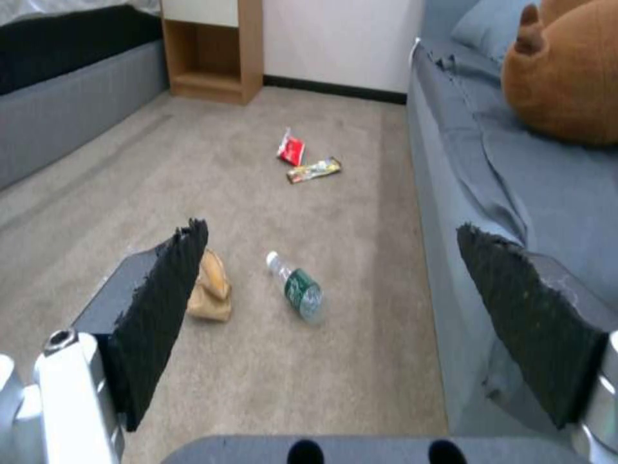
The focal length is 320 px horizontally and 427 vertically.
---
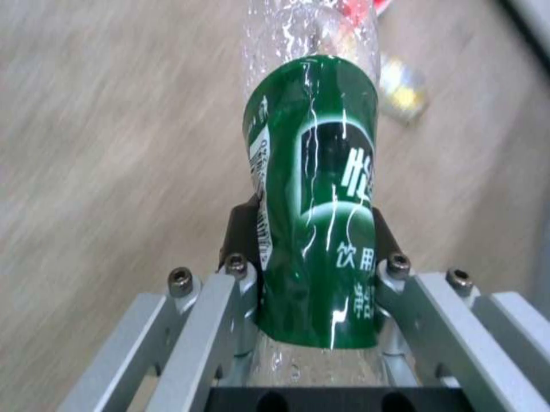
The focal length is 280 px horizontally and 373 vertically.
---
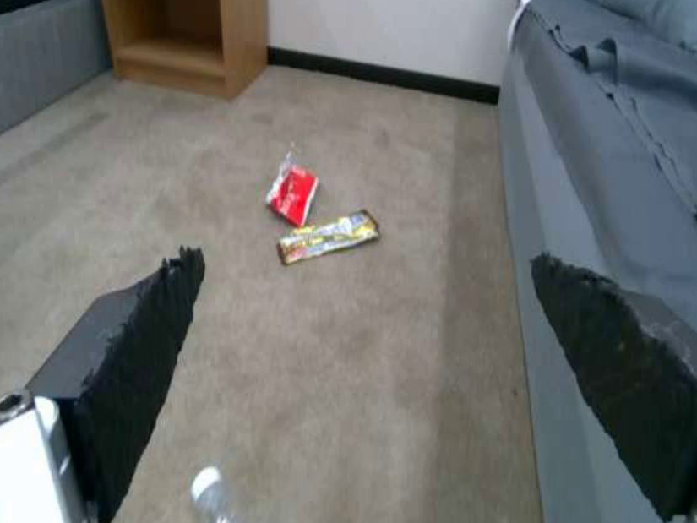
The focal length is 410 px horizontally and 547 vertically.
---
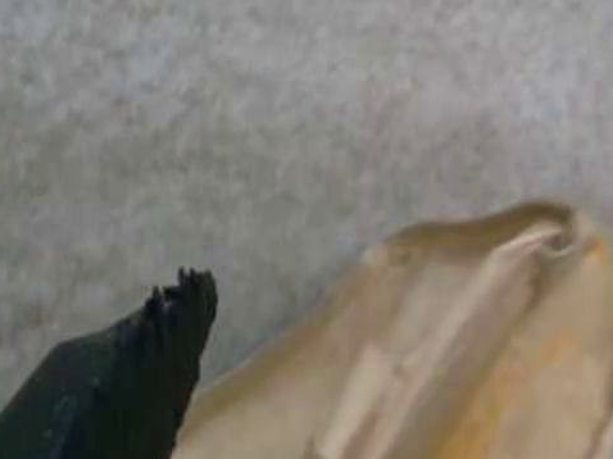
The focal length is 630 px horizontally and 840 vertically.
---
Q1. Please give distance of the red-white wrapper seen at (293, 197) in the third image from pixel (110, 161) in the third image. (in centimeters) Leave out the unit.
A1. 46.3

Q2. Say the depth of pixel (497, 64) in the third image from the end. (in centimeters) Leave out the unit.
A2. 79.8

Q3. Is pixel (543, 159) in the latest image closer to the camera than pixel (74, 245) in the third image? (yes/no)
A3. yes

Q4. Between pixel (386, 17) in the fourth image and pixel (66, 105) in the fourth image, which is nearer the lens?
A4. pixel (66, 105) in the fourth image

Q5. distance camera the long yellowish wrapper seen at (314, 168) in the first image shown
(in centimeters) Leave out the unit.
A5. 116.2

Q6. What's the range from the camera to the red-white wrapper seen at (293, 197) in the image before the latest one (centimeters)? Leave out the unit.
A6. 89.4

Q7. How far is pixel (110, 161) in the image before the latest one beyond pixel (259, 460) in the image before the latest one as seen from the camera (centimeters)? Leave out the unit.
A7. 44.3

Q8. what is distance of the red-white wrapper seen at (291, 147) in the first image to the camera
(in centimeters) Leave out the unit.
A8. 122.1

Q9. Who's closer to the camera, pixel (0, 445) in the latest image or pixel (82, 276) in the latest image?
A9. pixel (0, 445) in the latest image

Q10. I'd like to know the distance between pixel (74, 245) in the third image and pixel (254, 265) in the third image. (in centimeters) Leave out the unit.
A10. 34.2

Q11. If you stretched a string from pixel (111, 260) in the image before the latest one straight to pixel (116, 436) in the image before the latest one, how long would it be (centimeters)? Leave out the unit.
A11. 77.2

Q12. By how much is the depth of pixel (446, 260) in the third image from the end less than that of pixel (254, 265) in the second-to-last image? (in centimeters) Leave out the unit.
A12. 35.0

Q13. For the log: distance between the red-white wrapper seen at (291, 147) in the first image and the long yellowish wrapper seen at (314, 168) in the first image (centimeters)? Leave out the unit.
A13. 12.7

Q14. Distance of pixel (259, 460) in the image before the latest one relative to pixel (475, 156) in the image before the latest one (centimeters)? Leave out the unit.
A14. 88.8

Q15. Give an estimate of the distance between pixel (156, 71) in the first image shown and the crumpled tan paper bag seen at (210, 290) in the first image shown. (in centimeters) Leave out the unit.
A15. 127.4

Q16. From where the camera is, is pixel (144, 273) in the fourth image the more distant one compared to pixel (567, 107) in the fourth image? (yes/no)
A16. no

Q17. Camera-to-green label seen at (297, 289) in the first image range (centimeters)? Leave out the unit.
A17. 67.8

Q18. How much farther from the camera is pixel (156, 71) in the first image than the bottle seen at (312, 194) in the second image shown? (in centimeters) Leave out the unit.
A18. 148.7

